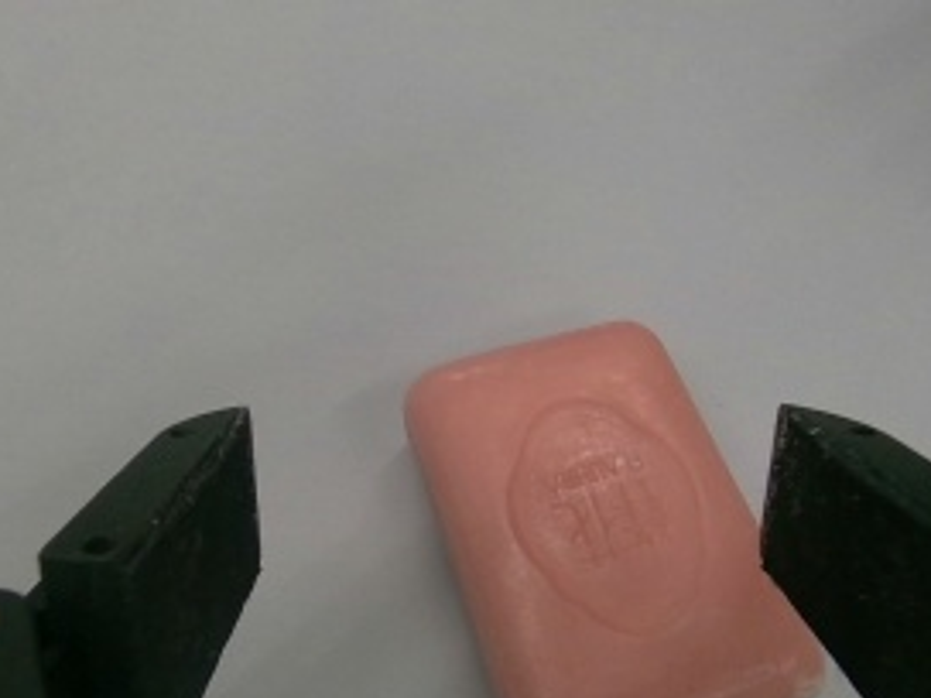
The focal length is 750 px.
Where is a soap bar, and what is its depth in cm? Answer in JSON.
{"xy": [648, 644], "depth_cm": 11.8}
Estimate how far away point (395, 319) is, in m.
0.179
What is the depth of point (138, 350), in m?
0.174
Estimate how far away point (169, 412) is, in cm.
16.7
